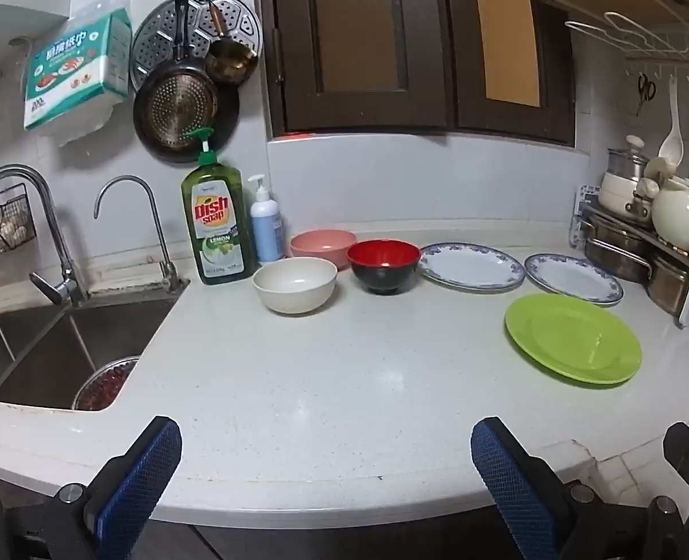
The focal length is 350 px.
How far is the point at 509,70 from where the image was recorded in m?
0.67

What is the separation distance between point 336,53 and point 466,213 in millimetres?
450

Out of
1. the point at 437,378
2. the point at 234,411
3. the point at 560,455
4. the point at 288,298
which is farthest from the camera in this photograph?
the point at 288,298

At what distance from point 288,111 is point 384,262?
0.39 m

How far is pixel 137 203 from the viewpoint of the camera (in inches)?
26.49

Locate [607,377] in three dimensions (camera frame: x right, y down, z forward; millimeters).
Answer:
(323, 107, 326)

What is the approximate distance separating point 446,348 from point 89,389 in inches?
27.78

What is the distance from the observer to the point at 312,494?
9.86 inches

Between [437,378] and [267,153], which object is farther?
[267,153]

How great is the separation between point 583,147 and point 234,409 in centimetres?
95.3

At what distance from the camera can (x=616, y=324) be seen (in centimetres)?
42.0

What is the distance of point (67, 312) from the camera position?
625 millimetres

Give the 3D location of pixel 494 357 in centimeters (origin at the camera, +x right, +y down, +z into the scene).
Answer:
(18.9, 9.2, 40.4)

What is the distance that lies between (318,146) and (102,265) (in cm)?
58.5

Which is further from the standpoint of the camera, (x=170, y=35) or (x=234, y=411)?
(x=170, y=35)

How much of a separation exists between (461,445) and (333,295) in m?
0.33

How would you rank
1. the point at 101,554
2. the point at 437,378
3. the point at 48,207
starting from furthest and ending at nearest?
the point at 48,207 > the point at 437,378 > the point at 101,554

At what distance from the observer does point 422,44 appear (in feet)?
1.83

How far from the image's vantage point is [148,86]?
21.08 inches

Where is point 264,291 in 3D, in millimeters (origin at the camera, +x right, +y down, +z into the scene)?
(-112, 15, 484)

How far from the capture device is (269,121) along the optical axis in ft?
2.19

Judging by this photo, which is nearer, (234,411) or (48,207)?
(234,411)

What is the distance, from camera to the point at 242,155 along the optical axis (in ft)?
2.15
